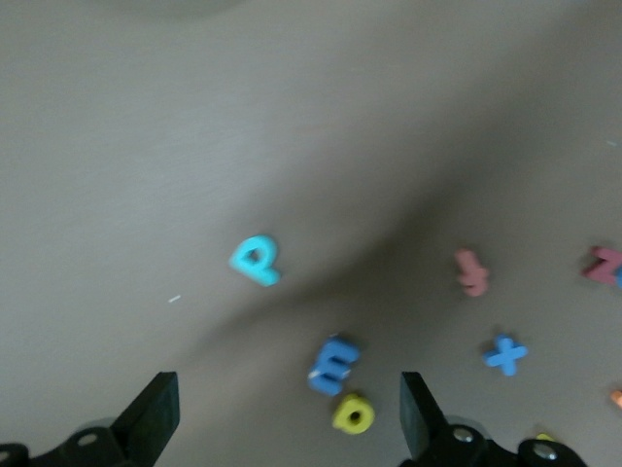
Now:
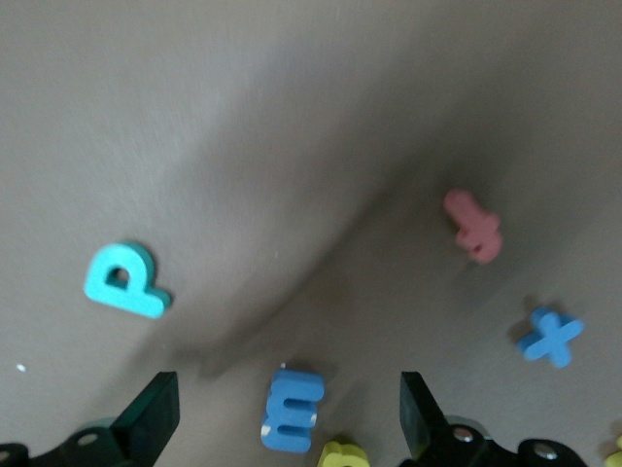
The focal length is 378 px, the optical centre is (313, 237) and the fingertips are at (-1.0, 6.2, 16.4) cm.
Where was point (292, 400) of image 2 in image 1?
[335, 359]
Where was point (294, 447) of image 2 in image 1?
[329, 390]
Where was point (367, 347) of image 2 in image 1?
[390, 335]
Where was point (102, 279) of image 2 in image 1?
[241, 256]
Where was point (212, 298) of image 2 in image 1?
[303, 281]
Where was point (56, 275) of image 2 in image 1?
[214, 248]
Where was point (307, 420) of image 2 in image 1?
[342, 374]
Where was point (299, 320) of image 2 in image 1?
[353, 307]
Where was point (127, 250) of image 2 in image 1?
[263, 240]
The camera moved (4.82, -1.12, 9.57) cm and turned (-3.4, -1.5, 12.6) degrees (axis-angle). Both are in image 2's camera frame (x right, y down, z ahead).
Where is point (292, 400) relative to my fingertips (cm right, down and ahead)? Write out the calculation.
Same point in image 1: (335, 359)
Lens distortion: small
Corrected for the turn = (335, 359) rotated by (3.4, 1.5, -12.6) degrees = (368, 326)
Disparity in x = 368 - 292 = 76 px
Pixels from centre = 368 - 313 = 55 px
Depth = (focal length · move right - pixels from centre · move ahead) / disparity = (378 · 4.82 - 55 · 9.57) / 76 = (1821.96 - 526.35) / 76 = 1295.61 / 76 = 17.0 cm
Right of the camera = (x - centre x) · depth / focal length = (292 - 313) · 17.0 / 378 = -0.9 cm
Down from the camera = (y - centre y) · depth / focal length = (400 - 237) · 17.0 / 378 = 7.3 cm
Offset = (right, down, depth) - fingertips = (-0.9, 7.3, 17.0) - (-1.0, 6.2, 16.4) = (0.1, 1.1, 0.6) cm
Between the fingers? maybe
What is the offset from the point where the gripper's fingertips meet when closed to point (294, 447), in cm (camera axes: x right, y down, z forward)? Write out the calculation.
Same point in image 1: (329, 390)
Lens distortion: small
Corrected for the turn = (329, 390) rotated by (3.4, 1.5, -12.6) degrees = (368, 357)
Disparity in y = 357 - 447 = -90 px
Pixels from centre = 357 - 237 = 120 px
Depth = (focal length · move down - pixels from centre · move ahead) / disparity = (378 · (-1.12) - 120 · 9.57) / (-90) = (-423.36 - 1148.4) / (-90) = -1571.76 / (-90) = 17.5 cm
Right of the camera = (x - centre x) · depth / focal length = (294 - 313) · 17.5 / 378 = -0.9 cm
Down from the camera = (y - centre y) · depth / focal length = (447 - 237) · 17.5 / 378 = 9.7 cm
Offset = (right, down, depth) - fingertips = (-0.9, 9.7, 17.5) - (-1.0, 6.2, 16.4) = (0.1, 3.5, 1.1) cm
Between the fingers? no
